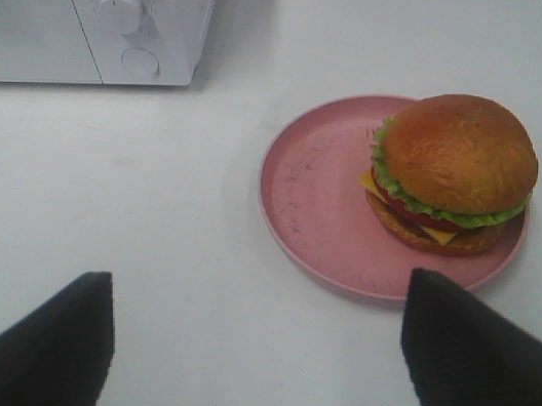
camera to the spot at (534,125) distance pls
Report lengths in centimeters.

49.3 centimeters

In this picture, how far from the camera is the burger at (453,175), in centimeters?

34.7 centimeters

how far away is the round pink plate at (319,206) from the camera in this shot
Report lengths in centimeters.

43.6 centimeters

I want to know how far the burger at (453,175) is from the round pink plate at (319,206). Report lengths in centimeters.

12.2 centimeters

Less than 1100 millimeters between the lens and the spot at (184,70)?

yes

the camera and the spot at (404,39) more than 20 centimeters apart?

yes

